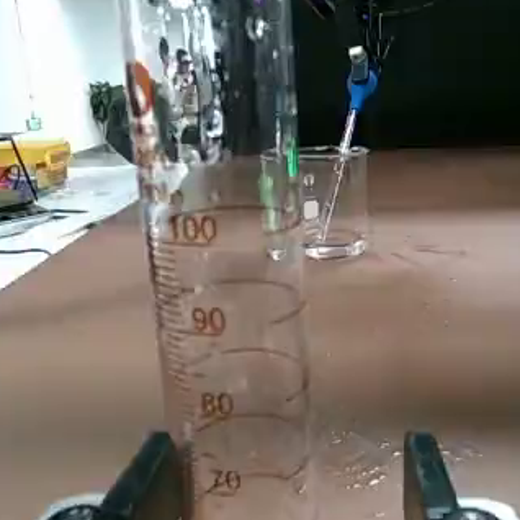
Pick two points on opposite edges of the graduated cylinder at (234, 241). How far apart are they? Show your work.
Real size ≈ 3.1 cm
Endpoints: (147, 251), (305, 234)
Size in the image = √((305 - 147)² + (251 - 234)²) = 159 px
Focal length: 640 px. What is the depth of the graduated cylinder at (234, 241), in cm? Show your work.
Distance = focal length · real size / size in the image = 640 · 3.1 / 159 = 12.5 cm
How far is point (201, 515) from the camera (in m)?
0.134
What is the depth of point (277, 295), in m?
0.123
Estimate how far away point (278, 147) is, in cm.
11.9
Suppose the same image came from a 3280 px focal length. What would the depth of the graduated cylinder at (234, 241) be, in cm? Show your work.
Distance = focal length · real size / size in the image = 3280 · 3.1 / 159 = 63.9 cm
